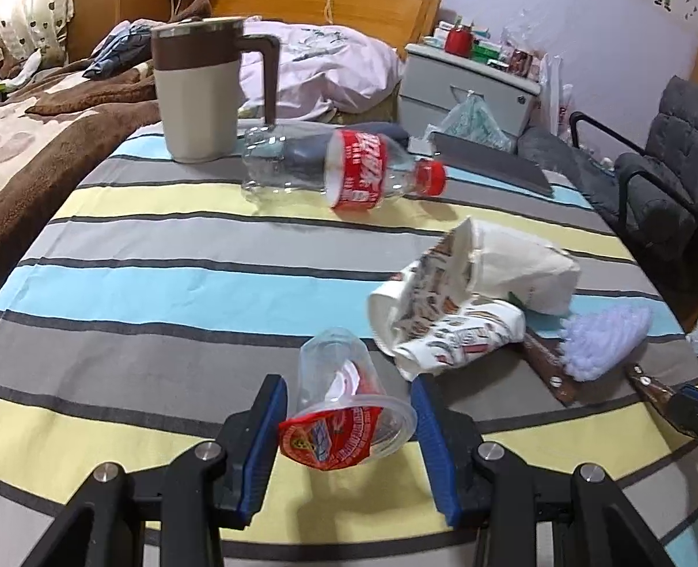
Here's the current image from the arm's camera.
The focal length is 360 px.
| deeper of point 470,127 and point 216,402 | point 470,127 |
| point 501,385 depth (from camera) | 17.1 centimetres |
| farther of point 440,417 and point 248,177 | point 248,177 |
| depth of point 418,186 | 27.0 centimetres |
